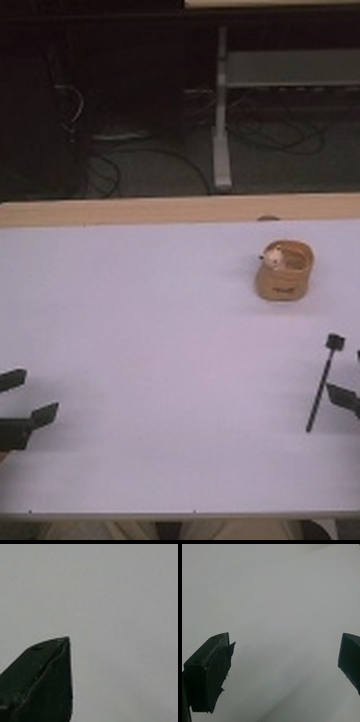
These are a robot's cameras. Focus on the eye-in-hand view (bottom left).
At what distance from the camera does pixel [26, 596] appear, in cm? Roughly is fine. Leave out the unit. 29
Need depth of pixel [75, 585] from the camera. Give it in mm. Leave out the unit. 280
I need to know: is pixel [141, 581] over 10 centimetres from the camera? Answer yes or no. Yes
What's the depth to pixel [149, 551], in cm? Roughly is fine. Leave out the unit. 29
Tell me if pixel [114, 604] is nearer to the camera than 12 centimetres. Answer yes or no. No
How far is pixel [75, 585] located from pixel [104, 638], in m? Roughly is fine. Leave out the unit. 0.06
